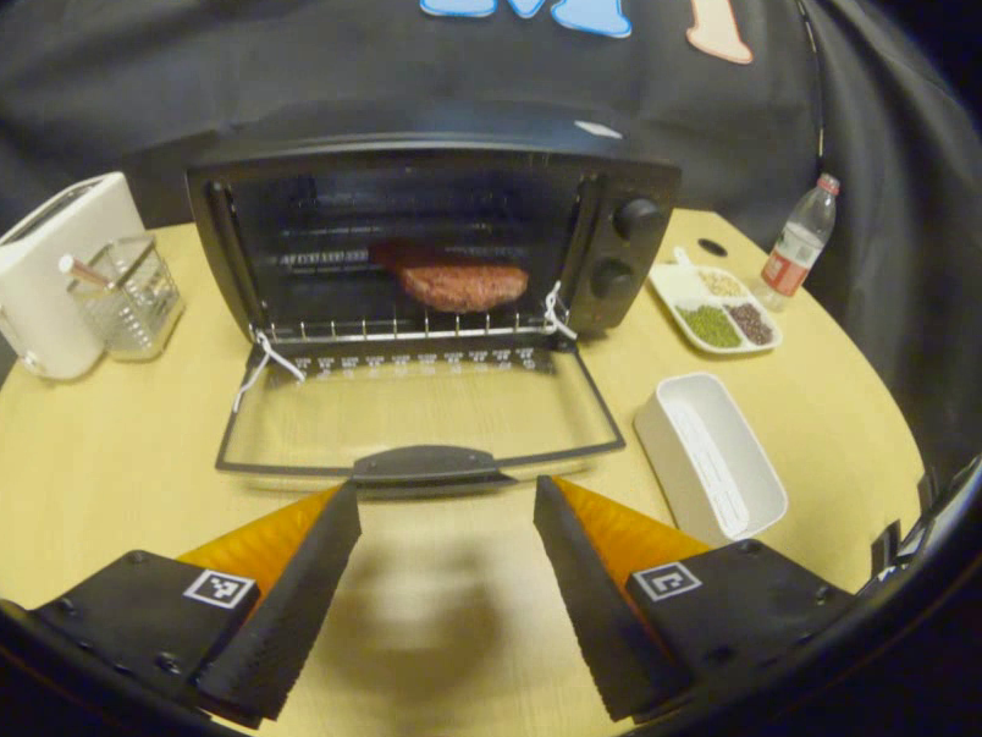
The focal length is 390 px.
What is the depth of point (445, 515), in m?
0.238
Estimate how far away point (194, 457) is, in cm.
25.6
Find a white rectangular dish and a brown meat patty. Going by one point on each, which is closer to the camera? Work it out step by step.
White rectangular dish: pixel (724, 493), depth ≈ 21.9 cm
Brown meat patty: pixel (453, 282), depth ≈ 30.6 cm
Comparison: 21.9 < 30.6
Answer: white rectangular dish
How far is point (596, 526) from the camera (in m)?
0.099
